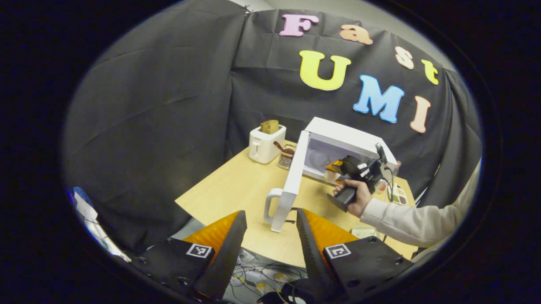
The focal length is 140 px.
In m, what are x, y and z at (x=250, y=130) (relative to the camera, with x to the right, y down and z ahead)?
(-0.167, -0.199, 1.135)

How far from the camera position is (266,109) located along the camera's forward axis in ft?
3.391

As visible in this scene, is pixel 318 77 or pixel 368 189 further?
pixel 318 77

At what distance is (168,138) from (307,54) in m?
1.095

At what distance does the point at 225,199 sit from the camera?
0.517 meters

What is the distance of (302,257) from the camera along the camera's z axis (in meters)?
0.323

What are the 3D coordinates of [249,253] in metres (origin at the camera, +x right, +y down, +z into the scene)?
(-0.162, 0.889, 0.801)

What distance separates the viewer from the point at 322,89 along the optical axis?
83.7 centimetres

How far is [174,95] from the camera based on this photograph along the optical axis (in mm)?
606

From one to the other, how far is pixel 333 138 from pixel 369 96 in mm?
600

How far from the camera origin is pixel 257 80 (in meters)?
0.924

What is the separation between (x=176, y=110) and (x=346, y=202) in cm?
93.6

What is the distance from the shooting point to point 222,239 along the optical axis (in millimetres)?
85

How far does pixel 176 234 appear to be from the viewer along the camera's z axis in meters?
0.830

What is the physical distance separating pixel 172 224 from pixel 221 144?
91.1cm

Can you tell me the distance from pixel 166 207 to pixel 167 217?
0.123 metres

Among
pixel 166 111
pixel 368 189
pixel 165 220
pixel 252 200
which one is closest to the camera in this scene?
pixel 368 189

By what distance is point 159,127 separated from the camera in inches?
23.60

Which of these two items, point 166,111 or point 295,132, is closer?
point 166,111

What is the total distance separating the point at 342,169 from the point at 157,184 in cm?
100.4

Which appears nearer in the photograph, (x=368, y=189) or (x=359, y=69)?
(x=368, y=189)

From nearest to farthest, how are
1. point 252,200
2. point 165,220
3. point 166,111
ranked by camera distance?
1. point 252,200
2. point 166,111
3. point 165,220

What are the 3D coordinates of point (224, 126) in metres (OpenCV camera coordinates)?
(-0.374, -0.232, 1.079)
